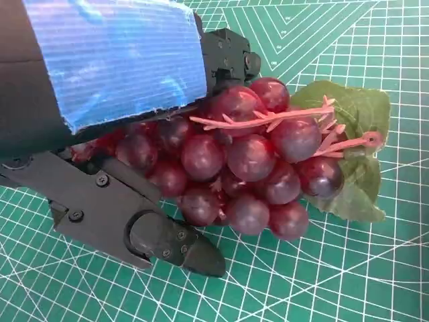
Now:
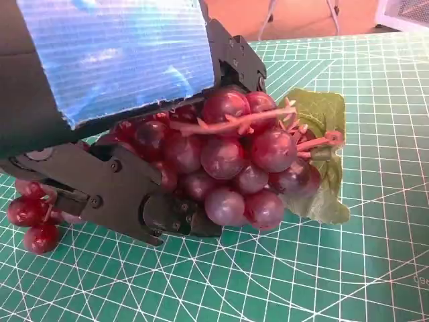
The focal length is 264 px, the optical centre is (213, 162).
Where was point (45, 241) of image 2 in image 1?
hidden
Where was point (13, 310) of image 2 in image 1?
[62, 256]
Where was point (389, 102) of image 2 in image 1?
out of view
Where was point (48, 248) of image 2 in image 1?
hidden
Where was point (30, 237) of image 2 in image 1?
hidden
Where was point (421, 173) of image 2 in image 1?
out of view
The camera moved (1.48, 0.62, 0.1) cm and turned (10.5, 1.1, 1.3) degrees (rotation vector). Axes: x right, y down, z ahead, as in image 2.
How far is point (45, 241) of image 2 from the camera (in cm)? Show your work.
In image 1: hidden, so can't triangulate
Depth by eye ≈ 14.7 cm
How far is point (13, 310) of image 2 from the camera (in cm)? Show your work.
In image 1: (62, 256)
Lens distortion: small
Without the rotation = (62, 256) rotated by (-10.5, -1.1, -1.3) degrees = (44, 321)
Parallax in x = 44 - 13 = 31 px
Pixels from centre = 44 - 213 = -169 px
Depth = (focal length × move right - pixels from centre × move ahead) / parallax = (264 × 1.48 - (-169) × 0.1) / 31 = (390.72 - (-16.9)) / 31 = 407.62 / 31 = 13.1 cm
